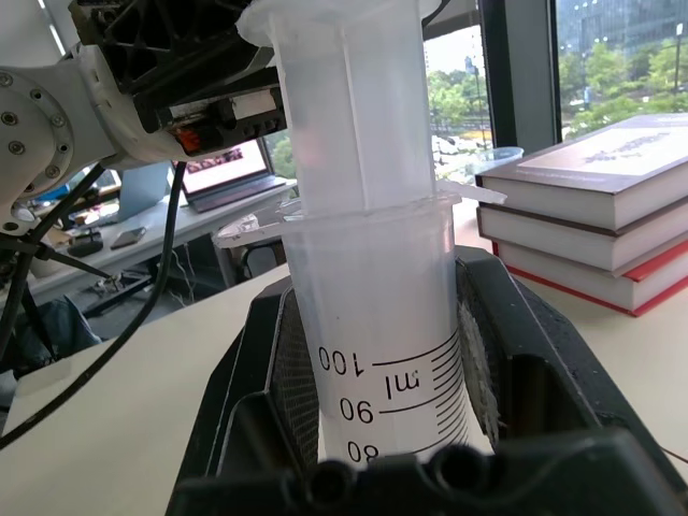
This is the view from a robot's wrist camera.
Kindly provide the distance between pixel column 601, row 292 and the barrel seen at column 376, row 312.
385 mm

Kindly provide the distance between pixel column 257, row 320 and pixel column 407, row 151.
40 mm

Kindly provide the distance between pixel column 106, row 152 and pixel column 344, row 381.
184 mm

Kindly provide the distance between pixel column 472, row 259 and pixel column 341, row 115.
37 mm

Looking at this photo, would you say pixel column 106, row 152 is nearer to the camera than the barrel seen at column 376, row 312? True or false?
false

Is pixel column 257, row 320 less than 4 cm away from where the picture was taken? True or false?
false

